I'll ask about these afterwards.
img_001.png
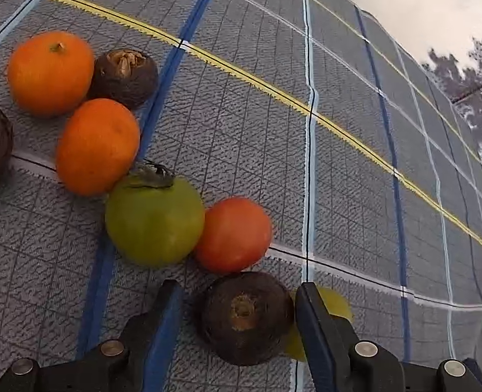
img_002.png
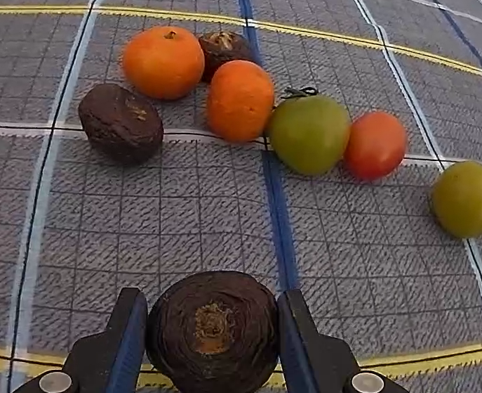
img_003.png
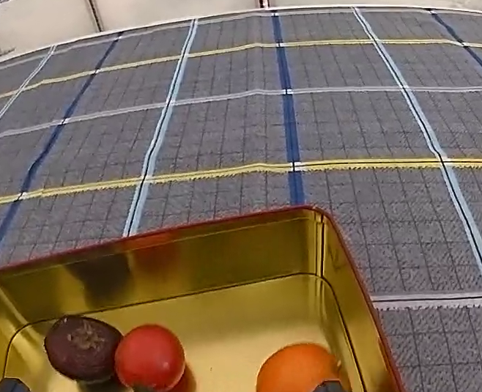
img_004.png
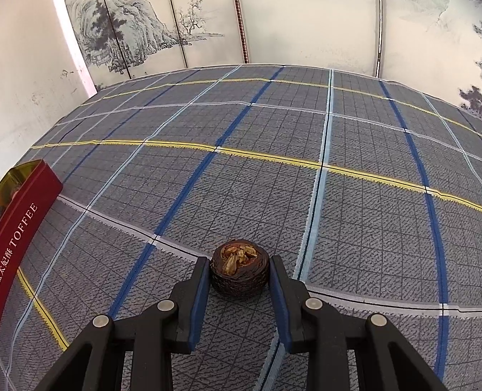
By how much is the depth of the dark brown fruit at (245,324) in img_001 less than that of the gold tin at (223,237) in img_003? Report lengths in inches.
3.6
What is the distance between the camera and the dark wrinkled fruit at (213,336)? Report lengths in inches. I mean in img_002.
4.5
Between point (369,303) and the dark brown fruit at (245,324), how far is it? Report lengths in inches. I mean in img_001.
4.5
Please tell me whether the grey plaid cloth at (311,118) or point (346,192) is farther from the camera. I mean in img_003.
grey plaid cloth at (311,118)
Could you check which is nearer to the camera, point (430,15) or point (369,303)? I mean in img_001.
point (369,303)
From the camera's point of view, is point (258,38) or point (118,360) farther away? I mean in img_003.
point (258,38)
